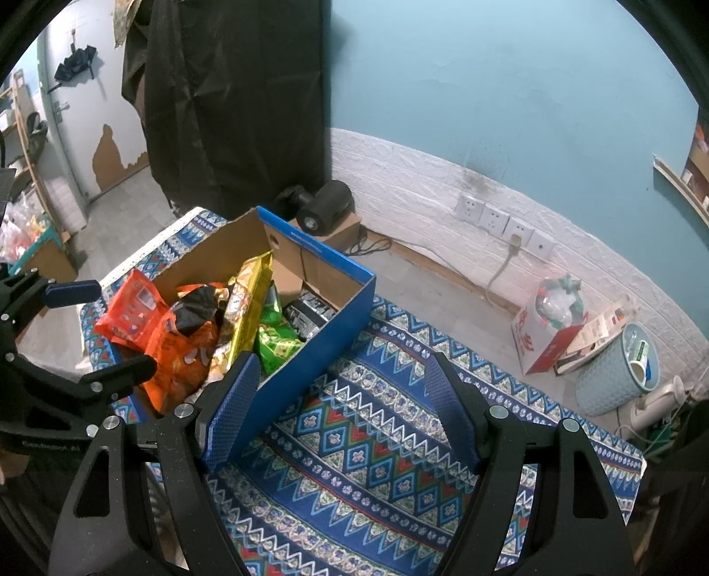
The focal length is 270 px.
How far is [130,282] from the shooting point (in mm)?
281

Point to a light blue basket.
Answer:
[615,377]

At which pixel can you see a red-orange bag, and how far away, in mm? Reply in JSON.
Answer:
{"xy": [129, 311], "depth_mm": 273}

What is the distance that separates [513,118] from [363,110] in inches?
18.61

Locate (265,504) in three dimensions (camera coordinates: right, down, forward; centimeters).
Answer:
(-8.6, 23.8, 22.1)

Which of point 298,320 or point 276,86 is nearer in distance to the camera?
point 298,320

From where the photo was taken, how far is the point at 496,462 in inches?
2.03

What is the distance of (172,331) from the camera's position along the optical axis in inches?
9.39

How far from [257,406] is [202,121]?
643 mm

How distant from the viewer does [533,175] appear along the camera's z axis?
559 millimetres

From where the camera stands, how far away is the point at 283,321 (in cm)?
33.7

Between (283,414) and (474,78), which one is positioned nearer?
(283,414)

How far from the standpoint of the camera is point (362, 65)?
63.6 cm

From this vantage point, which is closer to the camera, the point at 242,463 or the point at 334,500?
the point at 334,500

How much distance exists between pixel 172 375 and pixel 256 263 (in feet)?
0.553

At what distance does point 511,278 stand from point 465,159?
41.9 cm

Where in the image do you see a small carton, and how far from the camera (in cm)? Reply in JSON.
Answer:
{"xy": [343, 235], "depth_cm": 99.5}

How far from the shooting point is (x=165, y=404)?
0.783 ft

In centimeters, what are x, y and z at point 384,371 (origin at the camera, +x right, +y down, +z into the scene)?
(5.3, 10.8, 33.9)

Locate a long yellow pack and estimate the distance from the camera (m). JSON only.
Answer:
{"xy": [246, 305], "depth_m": 0.287}

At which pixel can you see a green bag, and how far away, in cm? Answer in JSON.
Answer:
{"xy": [274, 341], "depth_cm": 29.4}

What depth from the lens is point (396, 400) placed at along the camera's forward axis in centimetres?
32.1
